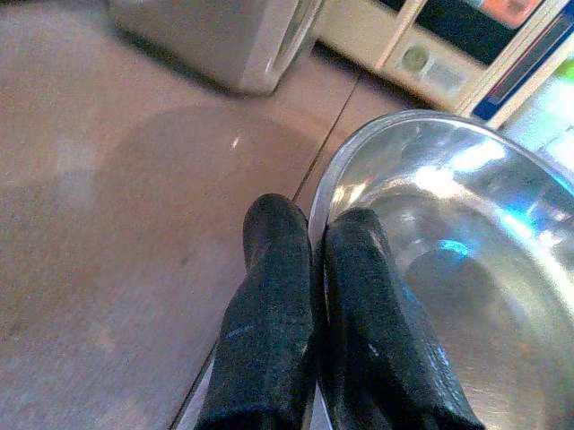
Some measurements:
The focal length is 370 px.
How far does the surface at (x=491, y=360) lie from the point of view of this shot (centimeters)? 14.7 cm
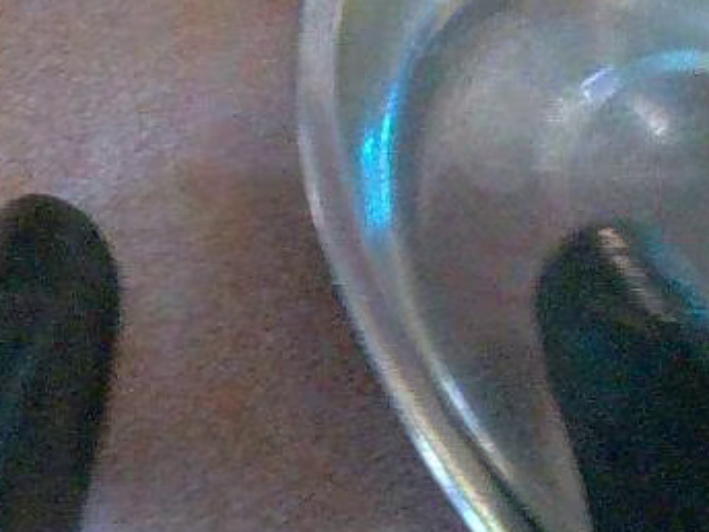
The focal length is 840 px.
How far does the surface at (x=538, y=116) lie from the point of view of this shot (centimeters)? 14.4 cm
